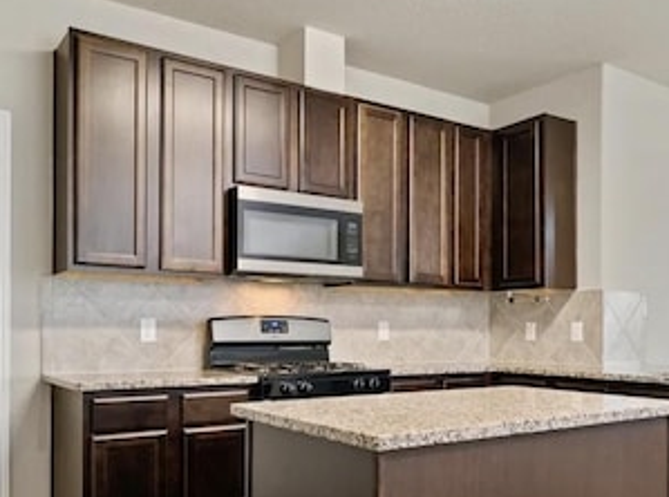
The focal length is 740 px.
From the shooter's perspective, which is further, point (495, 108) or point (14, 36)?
point (495, 108)

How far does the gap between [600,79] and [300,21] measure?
178 centimetres

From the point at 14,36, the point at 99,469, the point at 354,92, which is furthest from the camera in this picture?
the point at 354,92

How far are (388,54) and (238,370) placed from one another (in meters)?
2.01

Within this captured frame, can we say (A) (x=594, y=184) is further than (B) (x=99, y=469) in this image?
Yes

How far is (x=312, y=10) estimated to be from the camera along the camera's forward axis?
387 centimetres

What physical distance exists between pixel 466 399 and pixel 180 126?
84.5 inches

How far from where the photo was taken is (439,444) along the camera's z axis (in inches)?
63.5

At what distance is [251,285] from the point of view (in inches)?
165

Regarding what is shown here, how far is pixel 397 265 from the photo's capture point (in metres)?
4.30

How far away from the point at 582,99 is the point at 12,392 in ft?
11.4

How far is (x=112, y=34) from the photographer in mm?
3941

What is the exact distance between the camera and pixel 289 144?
3.99 metres

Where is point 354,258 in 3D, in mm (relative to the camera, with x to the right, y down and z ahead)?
(123, 60, 4035)

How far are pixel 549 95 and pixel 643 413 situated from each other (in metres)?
3.13

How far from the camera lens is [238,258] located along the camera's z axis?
371 centimetres

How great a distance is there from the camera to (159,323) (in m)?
3.92

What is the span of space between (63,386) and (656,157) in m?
3.63

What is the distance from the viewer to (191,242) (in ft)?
12.1

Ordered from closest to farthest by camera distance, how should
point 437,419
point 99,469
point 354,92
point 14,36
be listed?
1. point 437,419
2. point 99,469
3. point 14,36
4. point 354,92

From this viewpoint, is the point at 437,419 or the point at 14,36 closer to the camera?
the point at 437,419

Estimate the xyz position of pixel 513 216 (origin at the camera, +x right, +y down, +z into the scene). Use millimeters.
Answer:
(1121, -200, 4533)

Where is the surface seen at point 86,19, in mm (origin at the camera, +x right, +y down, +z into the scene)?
(-1166, -1094, 3887)
